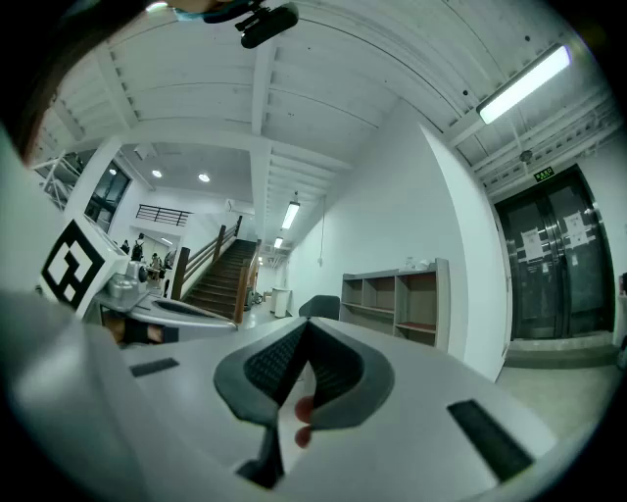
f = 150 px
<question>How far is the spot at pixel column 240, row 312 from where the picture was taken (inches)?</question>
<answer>approx. 100.8 inches</answer>
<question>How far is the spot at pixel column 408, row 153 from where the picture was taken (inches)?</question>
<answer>approx. 35.1 inches</answer>
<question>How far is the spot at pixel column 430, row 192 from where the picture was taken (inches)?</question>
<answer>approx. 28.1 inches</answer>
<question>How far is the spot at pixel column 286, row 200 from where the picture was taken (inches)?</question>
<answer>approx. 114.1 inches</answer>
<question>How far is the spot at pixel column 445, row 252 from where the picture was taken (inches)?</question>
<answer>approx. 23.7 inches</answer>
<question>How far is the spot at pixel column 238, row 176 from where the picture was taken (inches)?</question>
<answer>approx. 189.6 inches</answer>
